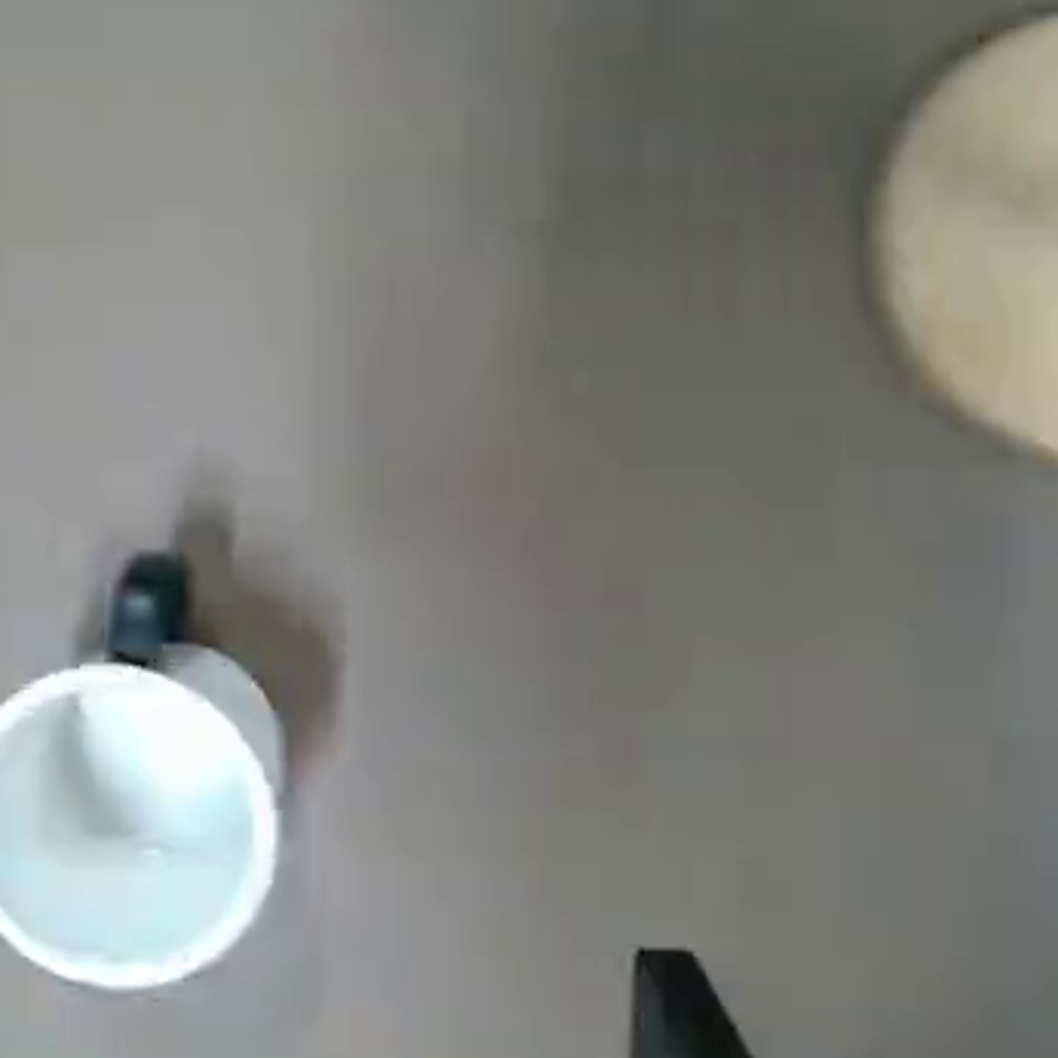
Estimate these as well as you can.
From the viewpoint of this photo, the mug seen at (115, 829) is 17.1 inches away.
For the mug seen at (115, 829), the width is 4.5 inches.
